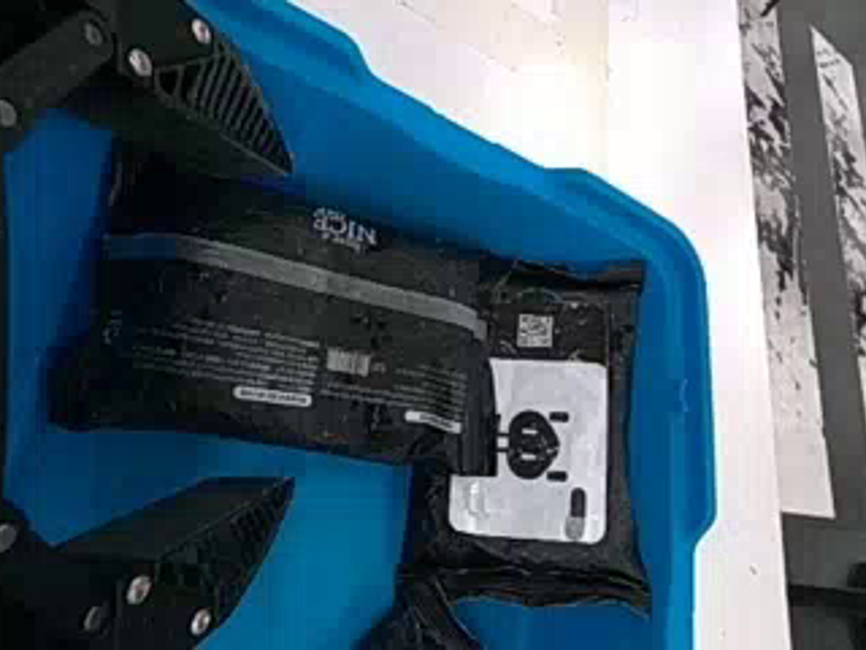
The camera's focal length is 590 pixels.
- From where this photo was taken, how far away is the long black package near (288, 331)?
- Its depth is about 18.8 centimeters.
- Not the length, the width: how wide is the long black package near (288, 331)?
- Around 7.9 centimeters across.
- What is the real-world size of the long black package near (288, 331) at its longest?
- I'd say 12.9 centimeters.
